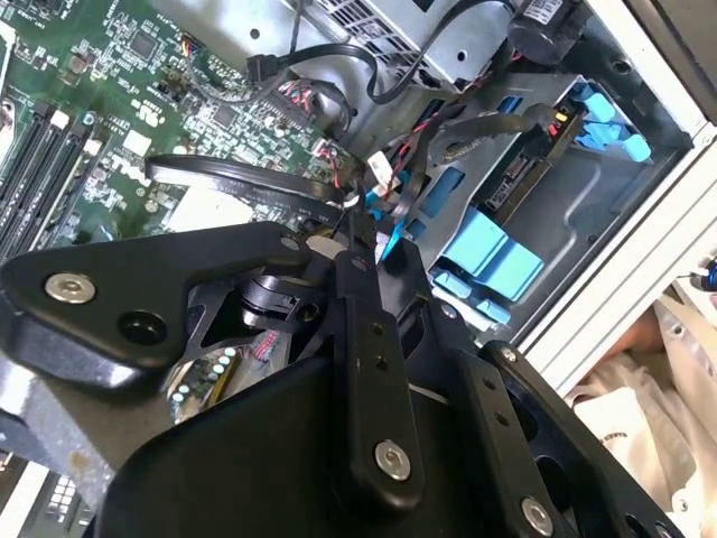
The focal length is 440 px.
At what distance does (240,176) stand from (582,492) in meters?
0.147

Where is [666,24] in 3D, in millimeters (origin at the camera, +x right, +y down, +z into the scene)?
(123, -97, 175)

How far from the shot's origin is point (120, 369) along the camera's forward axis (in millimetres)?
62

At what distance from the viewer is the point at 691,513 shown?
0.479 m

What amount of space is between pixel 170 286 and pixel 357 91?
0.268 m

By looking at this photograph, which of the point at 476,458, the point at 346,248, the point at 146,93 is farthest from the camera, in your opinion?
the point at 146,93

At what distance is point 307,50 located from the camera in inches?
10.52

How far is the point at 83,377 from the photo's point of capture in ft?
0.207

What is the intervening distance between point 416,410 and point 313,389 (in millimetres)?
21

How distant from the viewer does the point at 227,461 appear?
61 millimetres

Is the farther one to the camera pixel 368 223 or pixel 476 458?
pixel 368 223

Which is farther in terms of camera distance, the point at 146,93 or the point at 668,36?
the point at 146,93

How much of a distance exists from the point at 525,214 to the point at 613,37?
0.394ft

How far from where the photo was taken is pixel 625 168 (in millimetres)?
236

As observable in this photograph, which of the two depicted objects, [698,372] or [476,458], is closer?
[476,458]

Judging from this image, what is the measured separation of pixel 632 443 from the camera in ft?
1.922

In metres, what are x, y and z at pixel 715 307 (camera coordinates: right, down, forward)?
(0.562, 0.062, 0.688)

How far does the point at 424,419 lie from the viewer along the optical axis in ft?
0.275

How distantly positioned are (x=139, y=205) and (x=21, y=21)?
0.374 feet

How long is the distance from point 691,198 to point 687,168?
0.291 m

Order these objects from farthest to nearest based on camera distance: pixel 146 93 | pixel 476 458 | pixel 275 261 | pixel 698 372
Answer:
pixel 698 372
pixel 146 93
pixel 275 261
pixel 476 458

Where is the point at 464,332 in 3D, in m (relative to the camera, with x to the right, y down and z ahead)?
(0.028, 0.017, 0.116)

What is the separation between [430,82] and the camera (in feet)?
0.842
